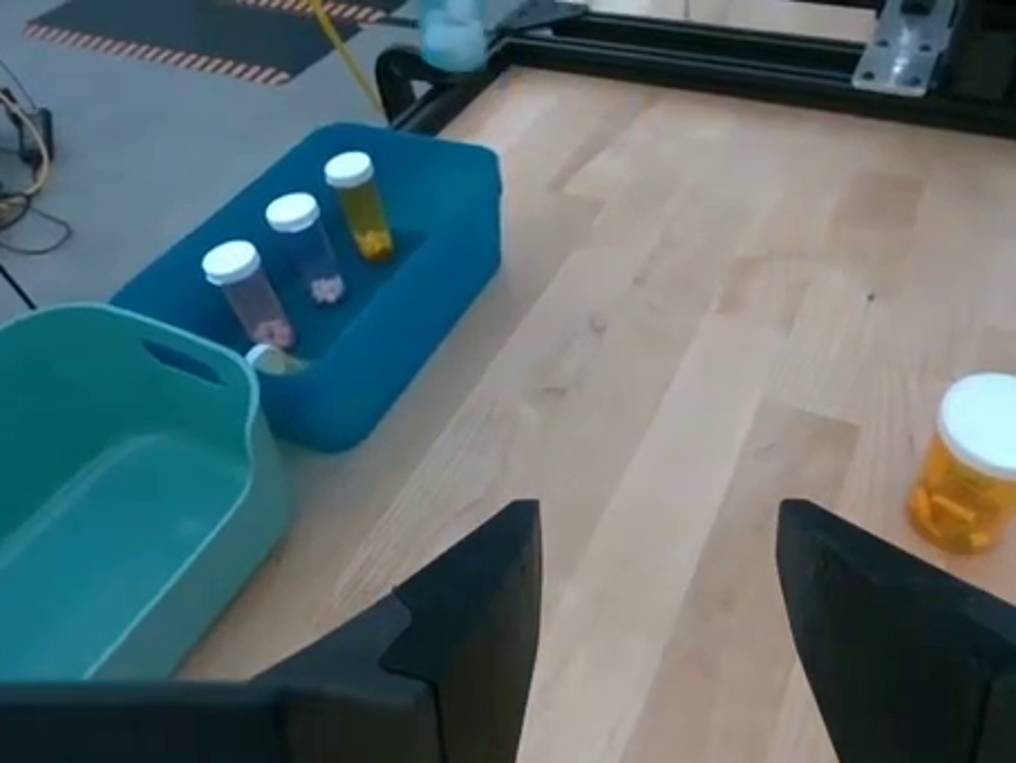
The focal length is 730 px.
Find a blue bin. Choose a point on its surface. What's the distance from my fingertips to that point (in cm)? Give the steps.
Where the fingertips would meet: pixel (663, 536), depth ≈ 11.0 cm
Blue bin: pixel (370, 338), depth ≈ 33.4 cm
Forward = object depth - fingertip depth = 33.4 - 11.0 = 22.4 cm
Right of the fingertips ≈ -11.4 cm
Down from the fingertips ≈ -5.2 cm
Total distance = √(forward² + right² + down²) = √(22.4² + (-11.4)² + (-5.2)²) = 25.7 cm
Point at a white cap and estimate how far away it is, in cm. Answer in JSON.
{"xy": [1005, 424], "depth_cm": 25.9}
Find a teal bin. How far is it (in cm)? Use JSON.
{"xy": [81, 482], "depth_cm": 34.7}
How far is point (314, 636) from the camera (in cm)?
29.6
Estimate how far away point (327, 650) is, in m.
0.06
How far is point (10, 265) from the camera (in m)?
1.91
